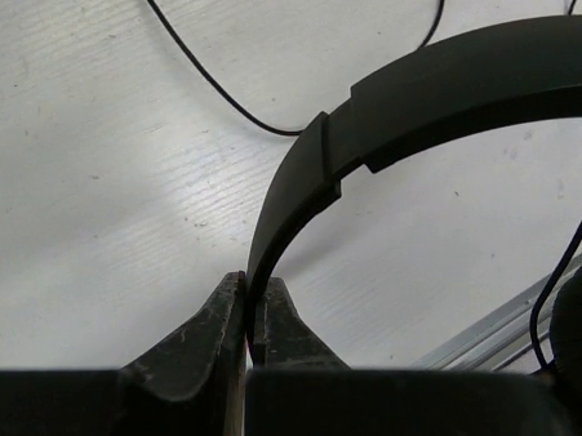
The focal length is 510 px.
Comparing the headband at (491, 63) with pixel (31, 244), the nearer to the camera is the headband at (491, 63).
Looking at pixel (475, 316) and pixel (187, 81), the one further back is pixel (475, 316).
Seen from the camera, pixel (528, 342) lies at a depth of 0.377 m.
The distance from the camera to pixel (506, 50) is 0.089 m.
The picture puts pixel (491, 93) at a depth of 0.083 m.
